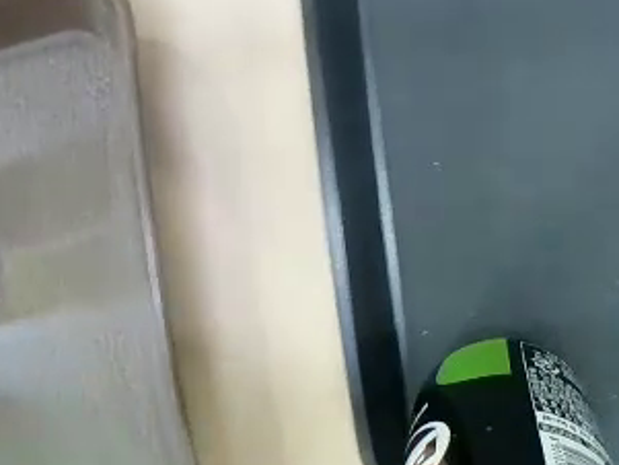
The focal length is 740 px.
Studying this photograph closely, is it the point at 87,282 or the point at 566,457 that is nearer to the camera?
the point at 566,457

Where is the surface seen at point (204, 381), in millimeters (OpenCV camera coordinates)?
(-35, 48, 240)

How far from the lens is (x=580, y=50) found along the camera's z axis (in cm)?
19.5

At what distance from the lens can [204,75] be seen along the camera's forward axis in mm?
226

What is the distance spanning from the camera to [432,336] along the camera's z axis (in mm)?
216

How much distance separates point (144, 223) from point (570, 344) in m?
0.136

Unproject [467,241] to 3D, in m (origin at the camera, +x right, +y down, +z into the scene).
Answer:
(0.045, 0.002, 0.210)

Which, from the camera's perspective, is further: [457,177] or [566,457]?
[457,177]

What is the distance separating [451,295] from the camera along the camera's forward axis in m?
0.213

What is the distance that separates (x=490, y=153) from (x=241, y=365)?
0.336 ft

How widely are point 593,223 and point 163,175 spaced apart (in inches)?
5.20

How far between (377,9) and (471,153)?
50 millimetres

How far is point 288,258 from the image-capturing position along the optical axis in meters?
0.227

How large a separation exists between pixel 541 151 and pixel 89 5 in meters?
0.145

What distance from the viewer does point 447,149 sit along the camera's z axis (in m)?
0.208

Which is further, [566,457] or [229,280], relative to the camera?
[229,280]

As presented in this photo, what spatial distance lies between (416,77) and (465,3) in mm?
26

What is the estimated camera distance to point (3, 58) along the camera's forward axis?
0.795 feet

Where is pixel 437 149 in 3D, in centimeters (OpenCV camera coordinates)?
(3.6, -2.4, 20.9)

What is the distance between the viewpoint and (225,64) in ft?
0.736

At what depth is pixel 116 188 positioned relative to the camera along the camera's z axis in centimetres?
23.6
